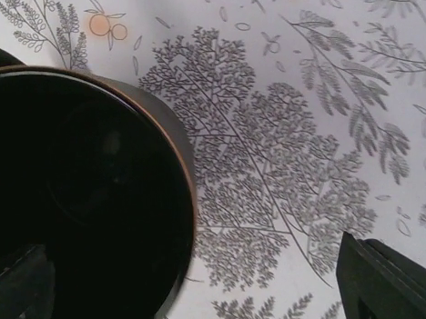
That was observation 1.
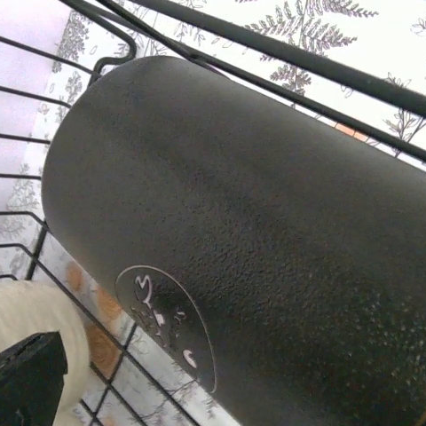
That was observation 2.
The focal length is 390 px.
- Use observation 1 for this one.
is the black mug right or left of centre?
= left
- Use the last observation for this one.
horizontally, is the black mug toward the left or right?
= right
